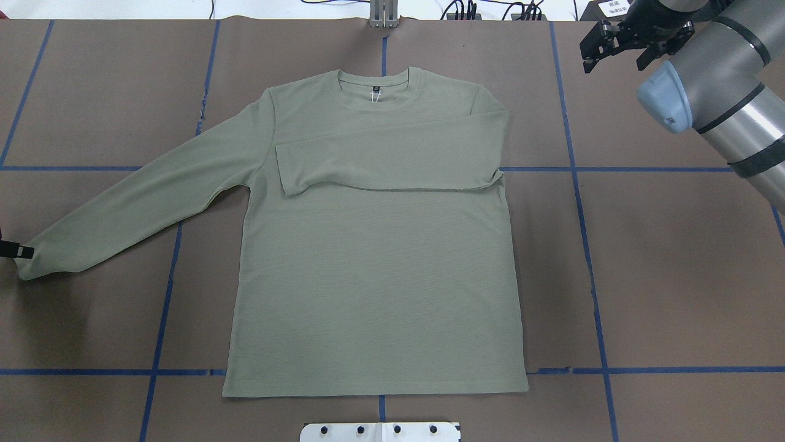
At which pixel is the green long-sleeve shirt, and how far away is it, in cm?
(372, 246), 83.4 cm
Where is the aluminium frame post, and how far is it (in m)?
(383, 13), 0.997 m
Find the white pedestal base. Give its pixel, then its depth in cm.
(310, 432), 70.9 cm
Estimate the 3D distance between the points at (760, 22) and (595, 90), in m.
0.552
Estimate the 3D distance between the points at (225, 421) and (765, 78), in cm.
135.3
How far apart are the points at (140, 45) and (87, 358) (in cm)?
70.1
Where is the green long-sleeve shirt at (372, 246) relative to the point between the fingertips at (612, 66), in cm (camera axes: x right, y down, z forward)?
-40.9, 30.9, 11.2
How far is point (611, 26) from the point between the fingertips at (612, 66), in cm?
11.3
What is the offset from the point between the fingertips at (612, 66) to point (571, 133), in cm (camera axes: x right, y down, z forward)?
1.8, 6.9, 21.1
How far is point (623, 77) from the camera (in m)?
0.984
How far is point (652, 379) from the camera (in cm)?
75.9
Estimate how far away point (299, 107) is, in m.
0.945
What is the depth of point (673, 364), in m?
0.765
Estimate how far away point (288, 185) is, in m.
0.866
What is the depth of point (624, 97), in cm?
97.5
